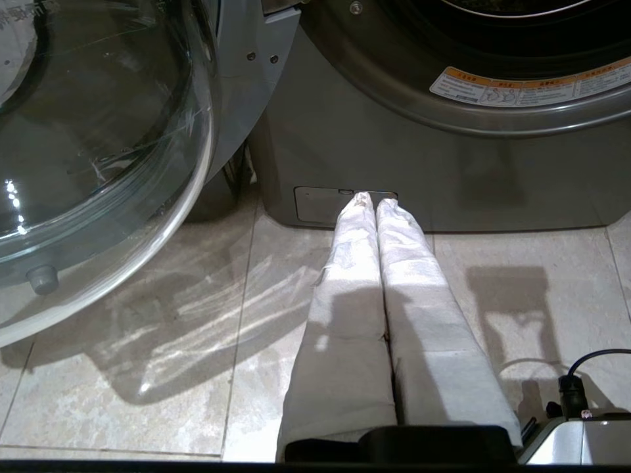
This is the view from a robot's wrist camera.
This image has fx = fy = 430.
**Question:** In this picture, how far from the camera is the point at (601, 267)?
**Answer:** about 74.5 centimeters

**Question:** For this image, determine the depth of the point at (233, 443).
**Answer:** about 63.3 centimeters

**Question:** Given 100 centimeters, is the point at (429, 133) nearer the camera than that?
**Answer:** yes

**Question:** How far is the point at (495, 267) from where the picture was taken?
**Answer:** about 75.2 centimeters

**Question:** What's farther from the viewpoint: the point at (446, 119) or the point at (135, 426)?
**Answer:** the point at (135, 426)

**Question:** How far back from the lens is the point at (530, 272)?
**Answer:** about 74.5 centimeters

**Question:** What is the distance between the point at (446, 119) and the point at (530, 272), measured point to point?
**Answer:** about 37.8 centimeters

